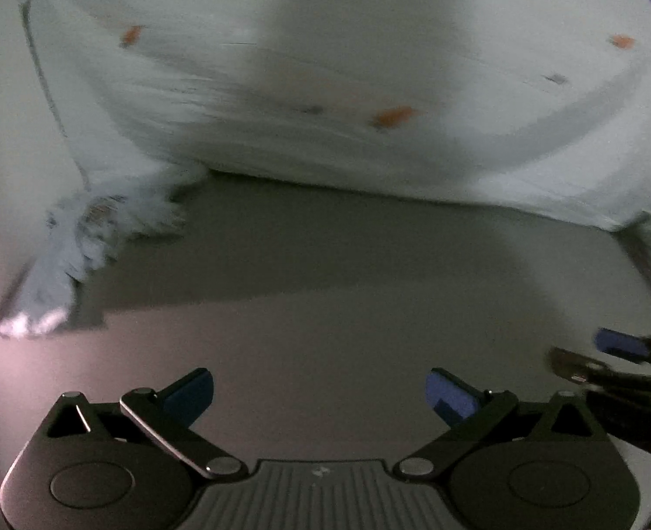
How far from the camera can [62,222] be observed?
0.473 meters

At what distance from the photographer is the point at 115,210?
0.501 meters

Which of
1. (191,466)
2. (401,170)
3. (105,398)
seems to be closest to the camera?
(191,466)

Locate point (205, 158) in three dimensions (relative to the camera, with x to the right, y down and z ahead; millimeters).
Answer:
(-209, -191, 527)

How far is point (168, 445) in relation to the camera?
6.3cm

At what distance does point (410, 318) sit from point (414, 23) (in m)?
0.406

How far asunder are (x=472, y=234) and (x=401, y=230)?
12.7cm

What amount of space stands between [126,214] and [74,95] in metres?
0.273

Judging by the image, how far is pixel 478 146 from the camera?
1.567 feet

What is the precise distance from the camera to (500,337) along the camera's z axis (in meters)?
0.369

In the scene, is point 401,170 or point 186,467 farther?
point 401,170

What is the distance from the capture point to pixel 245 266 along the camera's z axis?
1.391 feet

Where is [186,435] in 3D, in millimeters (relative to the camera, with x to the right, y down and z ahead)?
(-35, 42, 68)

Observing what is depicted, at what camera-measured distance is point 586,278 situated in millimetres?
460

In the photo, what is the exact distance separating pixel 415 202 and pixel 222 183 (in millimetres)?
348

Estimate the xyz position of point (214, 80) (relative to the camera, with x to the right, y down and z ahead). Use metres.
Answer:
(-0.167, -0.286, 0.424)

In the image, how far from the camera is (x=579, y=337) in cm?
37.1

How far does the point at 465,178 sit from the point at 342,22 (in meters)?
0.329

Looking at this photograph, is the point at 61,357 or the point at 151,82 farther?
the point at 151,82

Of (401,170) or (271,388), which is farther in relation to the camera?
(401,170)

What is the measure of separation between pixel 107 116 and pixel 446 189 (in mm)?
630

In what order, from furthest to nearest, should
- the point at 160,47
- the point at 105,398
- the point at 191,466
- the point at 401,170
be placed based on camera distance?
1. the point at 401,170
2. the point at 160,47
3. the point at 105,398
4. the point at 191,466

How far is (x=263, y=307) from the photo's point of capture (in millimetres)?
380
